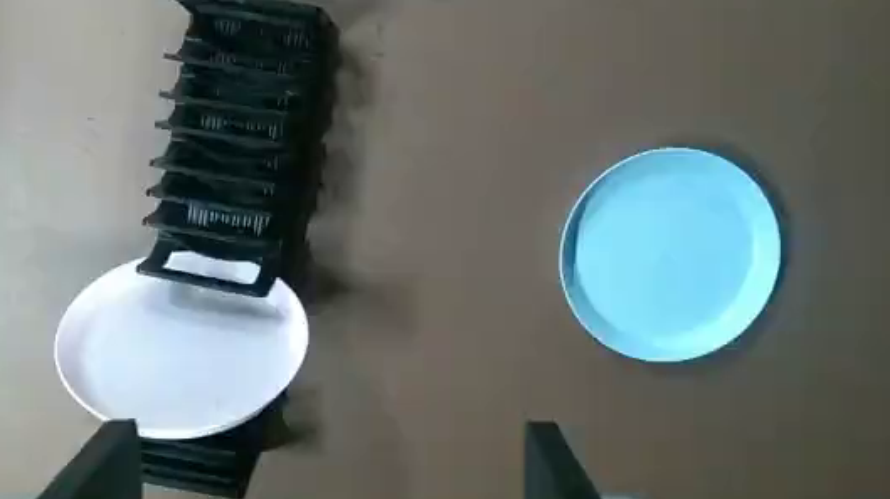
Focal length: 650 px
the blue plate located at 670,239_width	183 mm
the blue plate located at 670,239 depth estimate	556 mm
